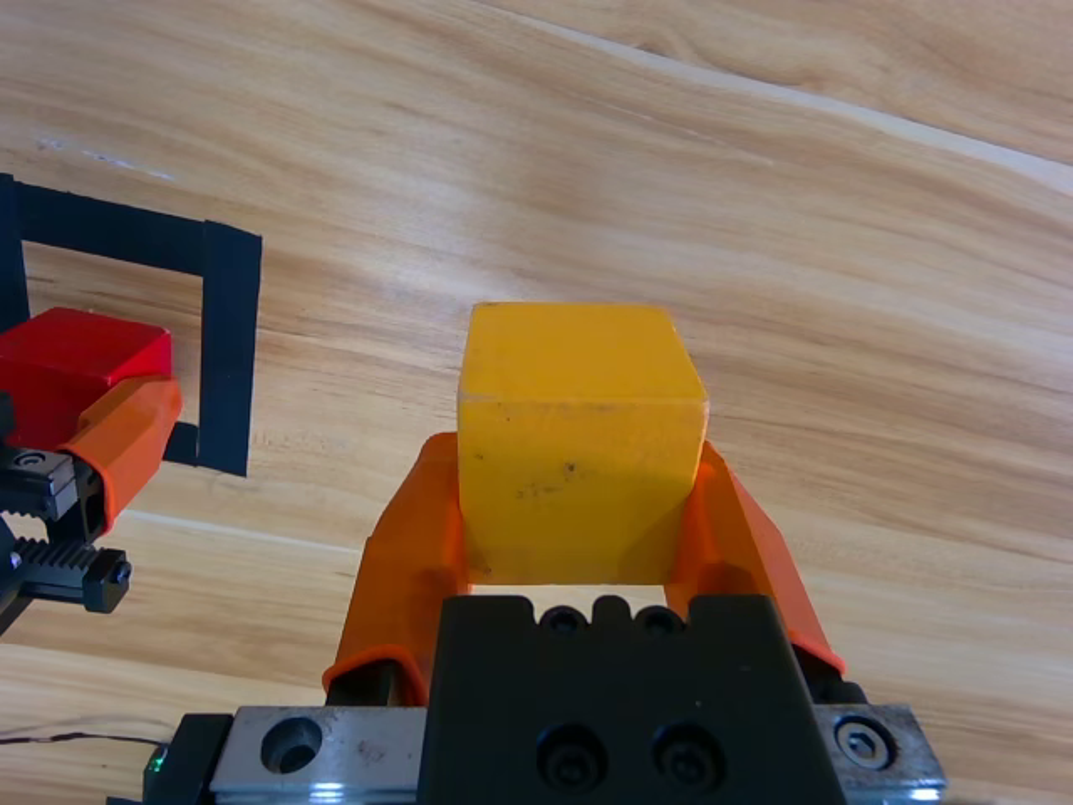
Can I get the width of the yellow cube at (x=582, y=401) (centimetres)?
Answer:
4
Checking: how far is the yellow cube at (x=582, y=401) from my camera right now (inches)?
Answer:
4
